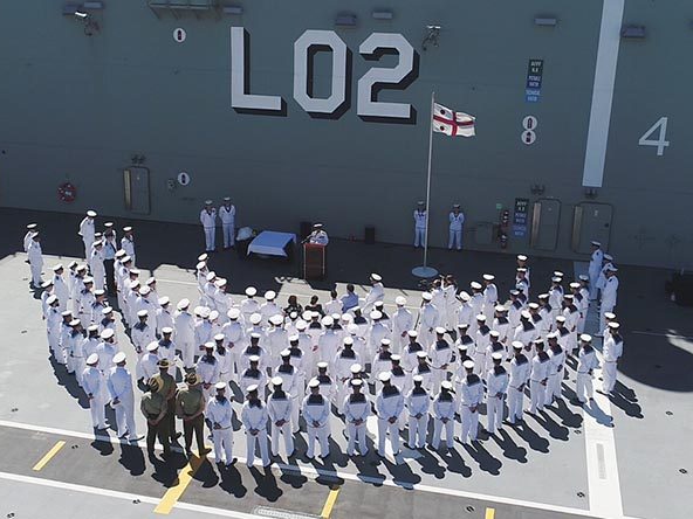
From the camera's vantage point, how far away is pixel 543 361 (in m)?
12.7

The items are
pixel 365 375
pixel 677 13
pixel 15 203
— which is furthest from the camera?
pixel 15 203

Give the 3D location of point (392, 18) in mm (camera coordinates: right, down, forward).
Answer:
(1185, -6196, 19891)

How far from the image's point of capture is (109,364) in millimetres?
12156

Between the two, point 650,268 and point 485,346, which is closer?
point 485,346

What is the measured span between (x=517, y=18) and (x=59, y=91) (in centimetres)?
1309

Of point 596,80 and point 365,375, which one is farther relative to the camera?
point 596,80

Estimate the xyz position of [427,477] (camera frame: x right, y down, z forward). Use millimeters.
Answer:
(1176, 3157, 11219)

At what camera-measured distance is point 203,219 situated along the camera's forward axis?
810 inches

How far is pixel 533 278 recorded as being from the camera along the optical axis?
1942 cm

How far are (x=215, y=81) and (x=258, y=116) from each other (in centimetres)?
151

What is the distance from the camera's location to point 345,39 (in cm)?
2023

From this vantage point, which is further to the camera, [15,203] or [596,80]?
[15,203]

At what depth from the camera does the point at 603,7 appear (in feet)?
62.2

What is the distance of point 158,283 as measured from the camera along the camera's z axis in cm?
1837

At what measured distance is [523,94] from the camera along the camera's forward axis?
19.9 m

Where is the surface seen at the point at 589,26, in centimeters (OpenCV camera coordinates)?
(600, -577, 1916)

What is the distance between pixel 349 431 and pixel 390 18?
1210 centimetres

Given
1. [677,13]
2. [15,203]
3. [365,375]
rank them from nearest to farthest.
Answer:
[365,375] → [677,13] → [15,203]

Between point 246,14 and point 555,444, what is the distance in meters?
14.1

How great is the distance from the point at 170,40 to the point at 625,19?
39.2 ft

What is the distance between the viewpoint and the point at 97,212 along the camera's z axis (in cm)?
2345

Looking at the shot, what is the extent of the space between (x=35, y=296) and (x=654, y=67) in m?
15.7
